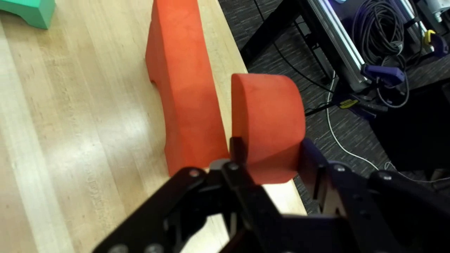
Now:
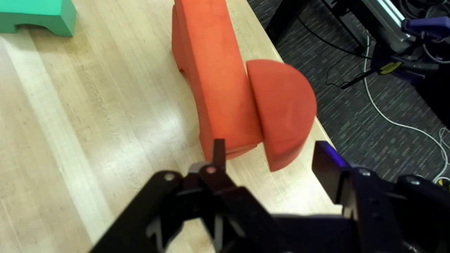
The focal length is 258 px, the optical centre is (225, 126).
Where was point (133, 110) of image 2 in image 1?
[101, 113]
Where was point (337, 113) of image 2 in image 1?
hidden
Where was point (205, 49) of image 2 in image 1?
[182, 70]
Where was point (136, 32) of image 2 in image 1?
[115, 36]
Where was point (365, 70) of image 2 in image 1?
[328, 100]
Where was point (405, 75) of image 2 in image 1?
[360, 112]
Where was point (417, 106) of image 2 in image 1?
[368, 139]
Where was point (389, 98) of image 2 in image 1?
[346, 129]
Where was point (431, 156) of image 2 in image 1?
hidden
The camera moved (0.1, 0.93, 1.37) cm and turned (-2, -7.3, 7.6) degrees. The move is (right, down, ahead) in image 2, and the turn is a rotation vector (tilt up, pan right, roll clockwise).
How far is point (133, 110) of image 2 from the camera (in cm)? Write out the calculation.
Same point in image 1: (101, 113)
Lens distortion: small
With the camera's turn undone = (101, 113) rotated by (2, 7.3, -7.6) degrees = (138, 118)
Disparity in y = 118 − 110 = 8 px, too small to triangulate
Depth by eye ≈ 29.5 cm
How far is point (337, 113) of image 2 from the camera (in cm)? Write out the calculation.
Same point in image 1: hidden, so can't triangulate
Depth by eye ≈ 156.1 cm
